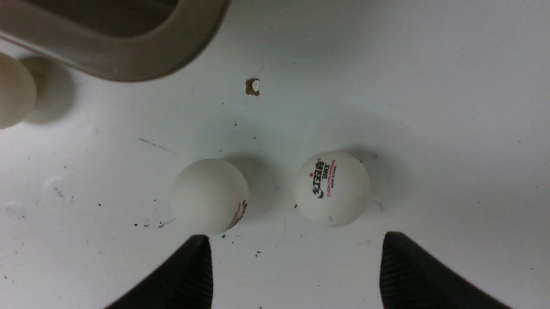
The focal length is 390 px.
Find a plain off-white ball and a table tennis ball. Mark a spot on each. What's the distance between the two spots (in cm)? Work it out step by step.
Plain off-white ball: at (18, 86), depth ~ 19.2 cm
Table tennis ball: at (333, 180), depth ~ 18.6 cm
Offset in the image plane ~ 16.1 cm
Depth offset = 19.2 - 18.6 = 0.6 cm
Distance = sqrt(offset in the image plane**2 + depth offset**2) = sqrt(16.1**2 + 0.6**2) = 16.1 cm
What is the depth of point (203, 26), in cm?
12.4
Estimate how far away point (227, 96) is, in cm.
21.8
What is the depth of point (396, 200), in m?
0.227
